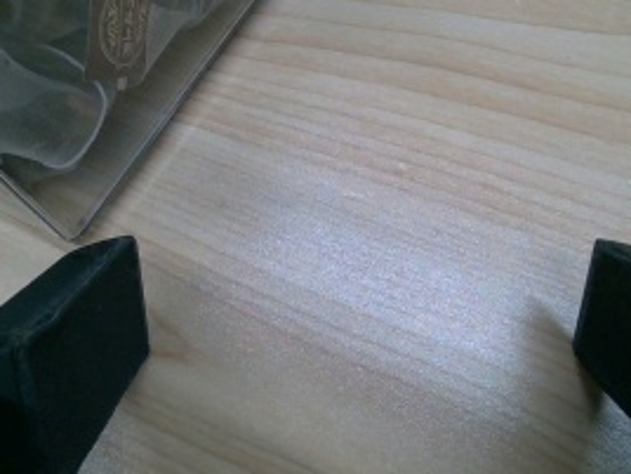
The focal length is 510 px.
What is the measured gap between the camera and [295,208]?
0.112m

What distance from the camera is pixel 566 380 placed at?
0.096 metres

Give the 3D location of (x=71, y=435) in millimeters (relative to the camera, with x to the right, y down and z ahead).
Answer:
(-31, 25, 64)

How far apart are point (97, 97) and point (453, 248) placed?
0.077 metres

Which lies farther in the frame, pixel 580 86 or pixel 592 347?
pixel 580 86

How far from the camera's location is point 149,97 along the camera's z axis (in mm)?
112

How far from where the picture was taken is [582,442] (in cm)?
9.1

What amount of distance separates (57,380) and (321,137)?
0.079 m

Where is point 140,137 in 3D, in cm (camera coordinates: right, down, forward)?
(-3.9, -2.2, 11.3)

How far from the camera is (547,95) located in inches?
5.01

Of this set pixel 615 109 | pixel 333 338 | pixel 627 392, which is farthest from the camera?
pixel 615 109

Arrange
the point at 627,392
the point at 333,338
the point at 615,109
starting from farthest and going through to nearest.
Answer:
the point at 615,109 > the point at 333,338 > the point at 627,392

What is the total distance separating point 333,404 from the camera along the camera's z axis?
0.093 metres

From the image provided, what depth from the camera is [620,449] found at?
0.295 ft

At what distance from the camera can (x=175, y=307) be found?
101mm

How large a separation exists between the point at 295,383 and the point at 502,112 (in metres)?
0.082

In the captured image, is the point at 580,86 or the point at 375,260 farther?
the point at 580,86

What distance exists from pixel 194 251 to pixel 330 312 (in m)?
0.031

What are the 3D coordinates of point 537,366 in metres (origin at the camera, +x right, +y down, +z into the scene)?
(0.042, 0.025, 0.097)

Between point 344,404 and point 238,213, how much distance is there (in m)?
0.046

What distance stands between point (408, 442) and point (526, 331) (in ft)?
0.105

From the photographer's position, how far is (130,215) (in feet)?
0.364

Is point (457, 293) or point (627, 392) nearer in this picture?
point (627, 392)
